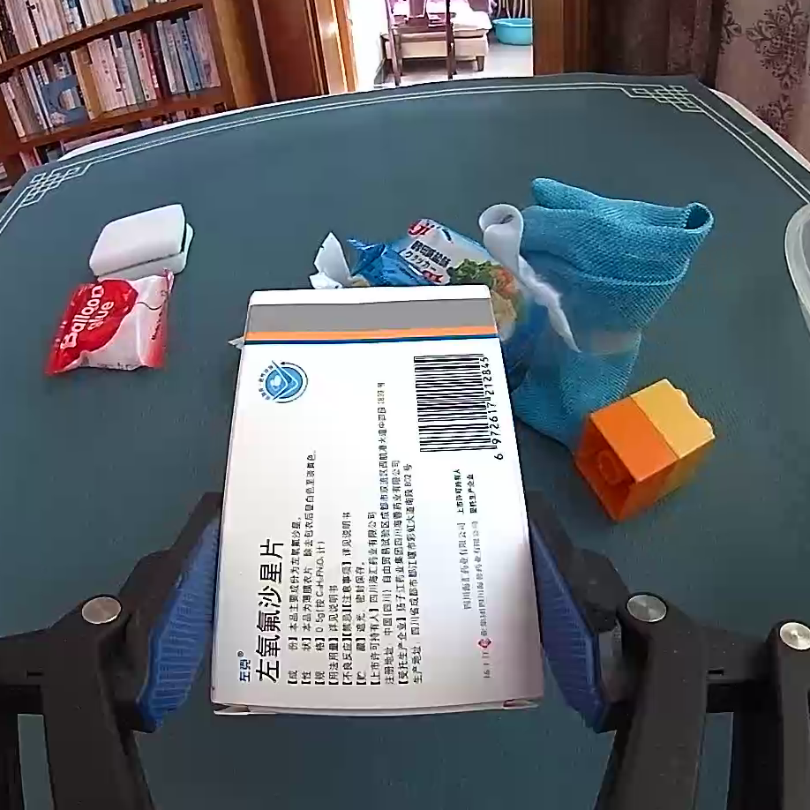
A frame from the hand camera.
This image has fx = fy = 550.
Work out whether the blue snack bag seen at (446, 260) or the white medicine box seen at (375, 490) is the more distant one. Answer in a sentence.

Out of the blue snack bag seen at (446, 260) and the white medicine box seen at (375, 490), the one further from the camera is the blue snack bag.

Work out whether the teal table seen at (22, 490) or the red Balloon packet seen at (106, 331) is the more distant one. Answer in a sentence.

Out of the teal table seen at (22, 490) and the red Balloon packet seen at (106, 331), the one further from the camera is the red Balloon packet.

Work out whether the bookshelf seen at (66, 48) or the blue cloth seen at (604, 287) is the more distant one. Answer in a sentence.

Out of the bookshelf seen at (66, 48) and the blue cloth seen at (604, 287), the one further from the camera is the bookshelf.

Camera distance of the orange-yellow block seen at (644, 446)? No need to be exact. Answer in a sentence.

From where the picture was taken, the orange-yellow block seen at (644, 446) is about 0.17 m away.

